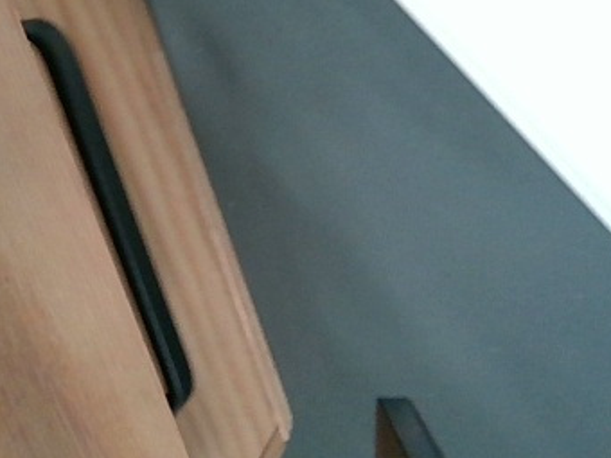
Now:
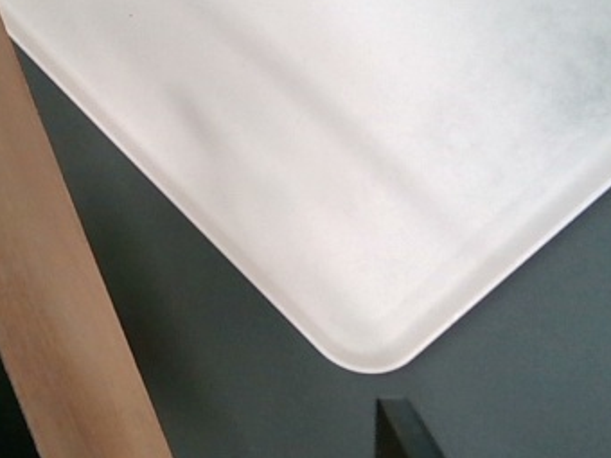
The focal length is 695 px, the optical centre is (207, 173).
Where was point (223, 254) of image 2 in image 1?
[494, 117]
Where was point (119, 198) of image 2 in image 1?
[353, 40]
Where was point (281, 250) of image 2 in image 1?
[581, 115]
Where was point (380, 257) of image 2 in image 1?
out of view
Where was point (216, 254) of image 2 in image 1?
[483, 116]
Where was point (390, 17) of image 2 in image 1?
out of view
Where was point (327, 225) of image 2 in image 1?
out of view
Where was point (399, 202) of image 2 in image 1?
out of view
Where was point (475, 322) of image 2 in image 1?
out of view
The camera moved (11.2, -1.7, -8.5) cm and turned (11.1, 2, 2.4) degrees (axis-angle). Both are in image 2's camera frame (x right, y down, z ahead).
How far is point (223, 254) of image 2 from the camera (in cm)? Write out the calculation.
In image 1: (494, 117)
Lens distortion: small
Without the rotation = (494, 117) rotated by (-11.1, -2, -2.4) degrees = (467, 241)
Disparity in x = 467 - 223 = 244 px
Pixels from centre = 467 - 207 = 260 px
Depth = (focal length * move right - pixels from centre * move ahead) / disparity = (695 * 11.2 - 260 * (-8.5)) / 244 = (7784 - (-2210)) / 244 = 9994 / 244 = 41.0 cm
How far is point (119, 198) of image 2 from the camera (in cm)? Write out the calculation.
In image 1: (353, 40)
Lens distortion: small
Without the rotation = (353, 40) rotated by (-11.1, -2, -2.4) degrees = (323, 171)
Disparity in x = 323 - 119 = 204 px
Pixels from centre = 323 - 207 = 116 px
Depth = (focal length * move right - pixels from centre * move ahead) / disparity = (695 * 11.2 - 116 * (-8.5)) / 204 = (7784 - (-986)) / 204 = 8770 / 204 = 43.0 cm
